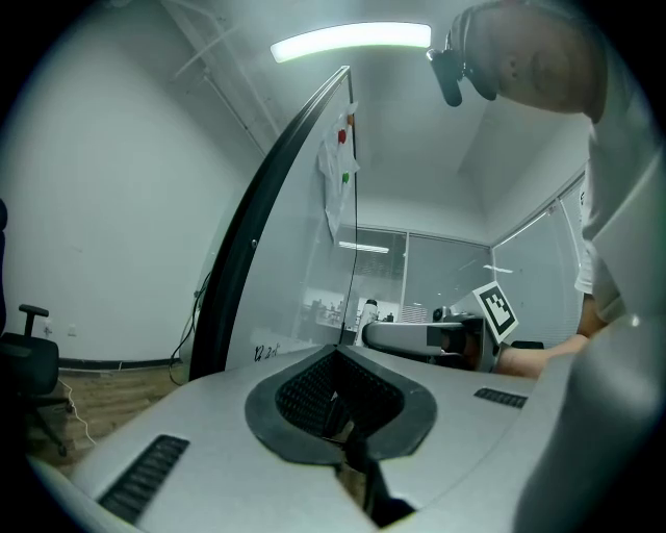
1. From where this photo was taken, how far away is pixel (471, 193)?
1.89 metres.
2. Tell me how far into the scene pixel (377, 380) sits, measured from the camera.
0.06 metres.
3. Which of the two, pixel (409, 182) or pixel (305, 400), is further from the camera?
Pixel (409, 182).
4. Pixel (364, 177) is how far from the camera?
2.30 metres.
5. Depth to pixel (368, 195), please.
2.19 metres.
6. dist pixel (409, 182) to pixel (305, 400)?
2.77 metres.
